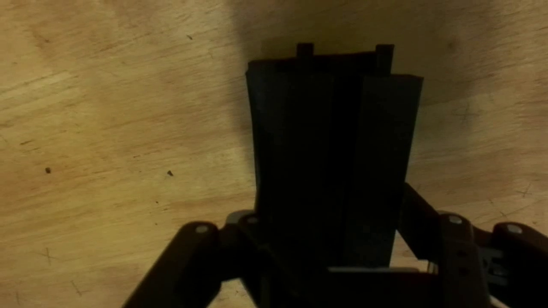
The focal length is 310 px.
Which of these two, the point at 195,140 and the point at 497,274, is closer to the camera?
the point at 497,274

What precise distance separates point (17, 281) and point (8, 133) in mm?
145

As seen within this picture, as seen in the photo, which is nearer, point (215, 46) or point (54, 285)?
point (215, 46)

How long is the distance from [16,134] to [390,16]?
0.859ft

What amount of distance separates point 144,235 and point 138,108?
10.4 cm

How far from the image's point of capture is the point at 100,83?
20.6 cm

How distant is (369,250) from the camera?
0.16 metres

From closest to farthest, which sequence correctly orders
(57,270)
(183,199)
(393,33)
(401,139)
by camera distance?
(401,139)
(393,33)
(183,199)
(57,270)

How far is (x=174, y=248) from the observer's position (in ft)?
0.34

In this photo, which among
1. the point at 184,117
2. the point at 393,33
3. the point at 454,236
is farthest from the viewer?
the point at 184,117

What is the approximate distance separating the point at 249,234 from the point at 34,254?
0.835 feet

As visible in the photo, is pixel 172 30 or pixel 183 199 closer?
pixel 172 30

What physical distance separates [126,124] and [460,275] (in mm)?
207

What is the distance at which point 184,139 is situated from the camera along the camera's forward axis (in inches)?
8.53

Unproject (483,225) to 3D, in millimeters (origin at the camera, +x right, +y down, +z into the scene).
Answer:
(150, 50, 226)

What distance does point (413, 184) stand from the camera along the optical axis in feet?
0.72

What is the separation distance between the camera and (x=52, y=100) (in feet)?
0.70

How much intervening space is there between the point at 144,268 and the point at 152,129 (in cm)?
12.5

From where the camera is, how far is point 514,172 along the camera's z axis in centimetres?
20.9

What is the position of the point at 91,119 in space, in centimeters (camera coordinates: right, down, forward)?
(-12.6, -2.5, 21.5)

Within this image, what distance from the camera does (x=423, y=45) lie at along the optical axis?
0.18 meters

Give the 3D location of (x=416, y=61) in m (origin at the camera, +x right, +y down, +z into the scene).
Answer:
(0.084, -0.056, 0.187)

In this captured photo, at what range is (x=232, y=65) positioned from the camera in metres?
0.20
